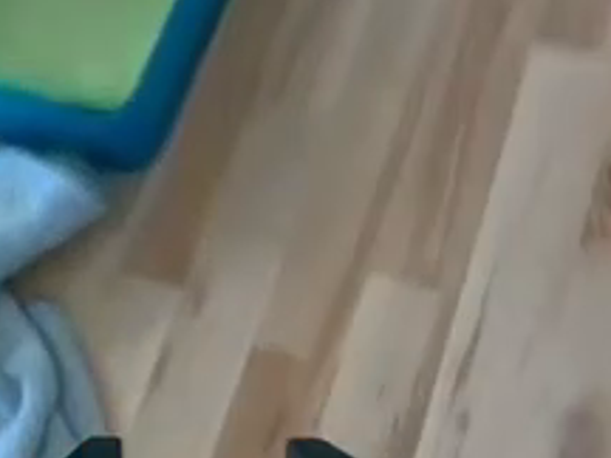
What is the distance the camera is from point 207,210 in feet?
1.586

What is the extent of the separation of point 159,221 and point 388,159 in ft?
0.398

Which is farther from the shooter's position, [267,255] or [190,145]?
[190,145]

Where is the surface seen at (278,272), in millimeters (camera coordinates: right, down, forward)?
(-15, 22, 462)

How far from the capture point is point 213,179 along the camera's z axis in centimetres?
49.1

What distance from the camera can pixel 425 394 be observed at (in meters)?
0.425

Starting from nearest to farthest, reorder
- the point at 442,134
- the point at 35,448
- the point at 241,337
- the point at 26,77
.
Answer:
the point at 35,448, the point at 241,337, the point at 442,134, the point at 26,77

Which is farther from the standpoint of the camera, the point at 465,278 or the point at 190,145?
the point at 190,145

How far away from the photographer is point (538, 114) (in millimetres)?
486

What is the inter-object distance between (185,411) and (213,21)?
224 millimetres

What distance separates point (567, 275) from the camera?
0.444 metres

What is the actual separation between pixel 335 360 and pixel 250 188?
0.106 metres

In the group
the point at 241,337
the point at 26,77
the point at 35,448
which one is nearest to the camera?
the point at 35,448

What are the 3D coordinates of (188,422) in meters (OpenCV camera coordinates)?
(-0.056, 0.093, 0.431)

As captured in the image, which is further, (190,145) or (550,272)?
(190,145)

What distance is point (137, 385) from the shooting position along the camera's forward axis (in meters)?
0.442

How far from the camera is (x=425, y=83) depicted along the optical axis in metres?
0.503

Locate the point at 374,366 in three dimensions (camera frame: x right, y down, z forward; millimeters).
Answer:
(31, 64, 434)

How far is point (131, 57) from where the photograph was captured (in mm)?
524

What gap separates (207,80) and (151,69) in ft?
0.237

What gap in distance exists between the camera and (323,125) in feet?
1.636

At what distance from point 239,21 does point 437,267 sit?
0.189 meters

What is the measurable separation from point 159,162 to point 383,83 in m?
0.124
